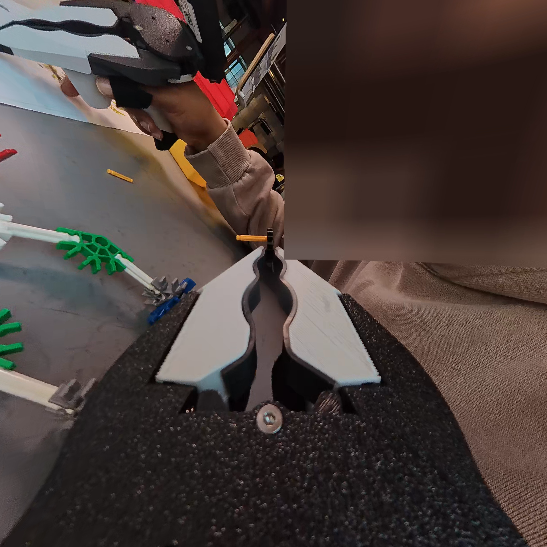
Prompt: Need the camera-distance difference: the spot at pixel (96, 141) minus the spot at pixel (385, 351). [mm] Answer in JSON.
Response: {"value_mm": 160}

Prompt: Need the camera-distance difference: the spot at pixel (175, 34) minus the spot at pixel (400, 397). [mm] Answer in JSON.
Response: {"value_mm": 167}

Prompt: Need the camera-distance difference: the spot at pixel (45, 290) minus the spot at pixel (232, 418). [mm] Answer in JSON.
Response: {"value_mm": 62}

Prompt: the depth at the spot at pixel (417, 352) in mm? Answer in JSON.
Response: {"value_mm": 214}

